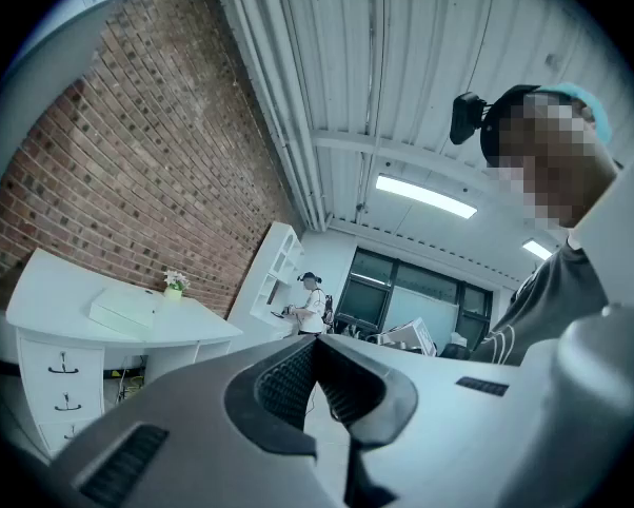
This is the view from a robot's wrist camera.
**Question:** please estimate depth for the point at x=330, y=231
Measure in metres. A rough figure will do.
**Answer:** Around 3.32 m.

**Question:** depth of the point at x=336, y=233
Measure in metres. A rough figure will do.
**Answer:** Around 3.30 m.

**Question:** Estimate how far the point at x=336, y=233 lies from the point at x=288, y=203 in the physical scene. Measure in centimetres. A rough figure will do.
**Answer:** Roughly 130 cm.

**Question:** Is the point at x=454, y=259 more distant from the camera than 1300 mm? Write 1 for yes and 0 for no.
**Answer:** 1

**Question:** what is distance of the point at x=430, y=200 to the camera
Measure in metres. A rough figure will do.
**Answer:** Roughly 1.52 m from the viewpoint.

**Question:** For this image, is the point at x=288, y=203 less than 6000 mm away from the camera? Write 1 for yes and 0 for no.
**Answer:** 1

